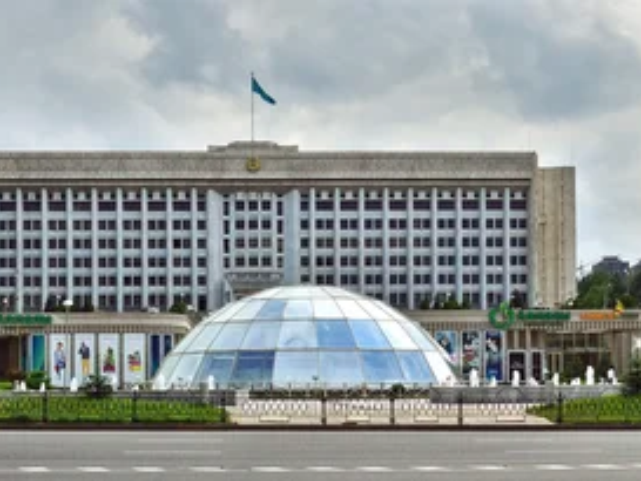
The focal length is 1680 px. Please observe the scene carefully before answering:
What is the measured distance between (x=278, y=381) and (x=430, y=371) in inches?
218

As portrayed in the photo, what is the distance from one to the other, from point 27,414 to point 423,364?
68.2 ft

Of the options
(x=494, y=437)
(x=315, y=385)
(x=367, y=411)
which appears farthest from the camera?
(x=315, y=385)

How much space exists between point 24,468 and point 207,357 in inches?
1257

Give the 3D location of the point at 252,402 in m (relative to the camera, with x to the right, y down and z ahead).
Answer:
(-1.96, 4.65, 48.21)

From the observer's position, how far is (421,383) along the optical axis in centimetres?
5474

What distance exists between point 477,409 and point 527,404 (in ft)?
10.4

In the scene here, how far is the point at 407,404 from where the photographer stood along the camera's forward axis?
47297 mm

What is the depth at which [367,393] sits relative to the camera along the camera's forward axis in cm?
5295

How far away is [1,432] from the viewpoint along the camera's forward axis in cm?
3454

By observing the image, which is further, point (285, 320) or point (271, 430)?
point (285, 320)

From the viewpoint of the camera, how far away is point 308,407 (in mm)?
45494

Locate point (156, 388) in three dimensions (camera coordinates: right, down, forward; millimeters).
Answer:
(-5363, 4829, 54669)

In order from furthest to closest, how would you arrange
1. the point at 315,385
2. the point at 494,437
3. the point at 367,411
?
the point at 315,385 → the point at 367,411 → the point at 494,437

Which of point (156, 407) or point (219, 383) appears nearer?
point (156, 407)

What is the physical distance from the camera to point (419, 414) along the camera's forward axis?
42.0m

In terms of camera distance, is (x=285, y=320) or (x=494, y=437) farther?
(x=285, y=320)

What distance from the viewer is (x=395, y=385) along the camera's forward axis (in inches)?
2108

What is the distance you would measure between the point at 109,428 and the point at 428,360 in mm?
21909

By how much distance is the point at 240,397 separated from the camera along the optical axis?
159 ft

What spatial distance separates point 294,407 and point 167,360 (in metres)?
15.7

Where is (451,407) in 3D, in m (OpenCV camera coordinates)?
(3.66, 4.64, 46.97)

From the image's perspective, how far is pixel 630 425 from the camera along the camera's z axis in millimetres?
37880
